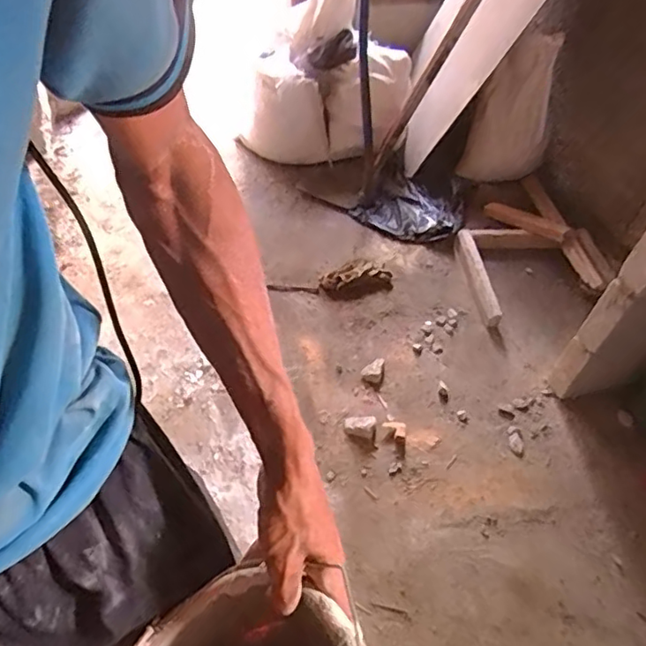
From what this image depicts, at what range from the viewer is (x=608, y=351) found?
1.56 metres

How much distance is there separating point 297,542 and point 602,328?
122.3 cm

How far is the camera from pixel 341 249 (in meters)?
2.10

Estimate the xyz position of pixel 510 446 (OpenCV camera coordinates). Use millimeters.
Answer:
(496, 328, 1507)

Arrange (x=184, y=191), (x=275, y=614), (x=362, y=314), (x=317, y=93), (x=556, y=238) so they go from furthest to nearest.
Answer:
(x=317, y=93)
(x=556, y=238)
(x=362, y=314)
(x=275, y=614)
(x=184, y=191)

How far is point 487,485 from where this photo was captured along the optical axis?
4.687ft

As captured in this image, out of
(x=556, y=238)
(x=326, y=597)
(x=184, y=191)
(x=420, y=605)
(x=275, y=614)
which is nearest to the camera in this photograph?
(x=184, y=191)

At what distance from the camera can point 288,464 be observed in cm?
42.1

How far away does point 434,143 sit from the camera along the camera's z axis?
237.1cm

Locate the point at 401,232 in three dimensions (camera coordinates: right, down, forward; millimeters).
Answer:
(283, -328, 2062)

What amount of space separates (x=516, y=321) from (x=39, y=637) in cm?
158.6

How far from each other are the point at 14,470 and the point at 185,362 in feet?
4.10

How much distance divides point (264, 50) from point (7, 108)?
2.67m

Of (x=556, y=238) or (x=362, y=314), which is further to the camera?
(x=556, y=238)

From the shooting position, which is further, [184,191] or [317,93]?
[317,93]

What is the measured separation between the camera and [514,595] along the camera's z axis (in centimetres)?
126.3

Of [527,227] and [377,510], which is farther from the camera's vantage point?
[527,227]

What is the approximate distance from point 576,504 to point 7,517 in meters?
1.37

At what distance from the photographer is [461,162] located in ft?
7.97

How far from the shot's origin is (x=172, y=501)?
48.5 centimetres

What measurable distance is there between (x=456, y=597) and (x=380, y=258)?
3.740ft

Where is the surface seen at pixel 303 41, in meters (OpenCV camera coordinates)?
(-0.083, -1.176, 2.381)

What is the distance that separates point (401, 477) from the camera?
1.41 m
